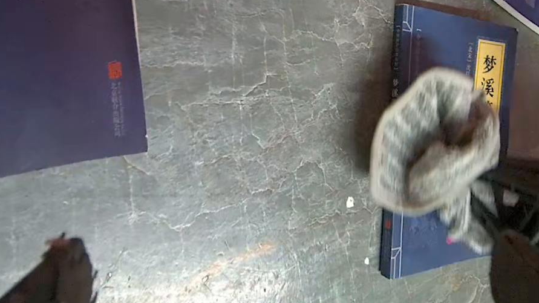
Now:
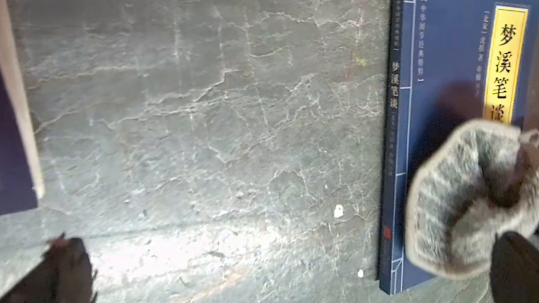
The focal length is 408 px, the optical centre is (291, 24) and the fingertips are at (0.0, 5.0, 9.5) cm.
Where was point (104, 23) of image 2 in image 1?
[184, 28]
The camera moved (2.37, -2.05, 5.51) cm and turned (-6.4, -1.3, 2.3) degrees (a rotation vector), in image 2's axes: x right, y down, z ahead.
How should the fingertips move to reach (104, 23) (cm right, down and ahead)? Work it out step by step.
Match in image 1: (184, 28)
Lens distortion: small
With the camera's turn undone = (184, 28) rotated by (6.4, 1.3, -2.3) degrees = (193, -13)
Disparity in x = 193 − 104 = 89 px
Pixels from centre = 193 − 291 = -98 px
Depth = (focal length × move right − pixels from centre × move ahead) ÷ disparity = (408 × 2.37 − (-98) × 5.51) ÷ 89 = (966.96 − (-539.98)) ÷ 89 = 1506.94 ÷ 89 = 16.9 cm
Right of the camera = (x − centre x) × depth ÷ focal length = (104 − 291) × 16.9 ÷ 408 = -7.7 cm
Down from the camera = (y − centre y) × depth ÷ focal length = (23 − 24) × 16.9 ÷ 408 = 0.0 cm
From the fingertips = (right, down, depth) − fingertips = (-7.7, 0.0, 16.9) − (0.0, 5.0, 9.5) = (-7.7, -5.0, 7.4) cm
Would the fingertips close on that exact spot? no
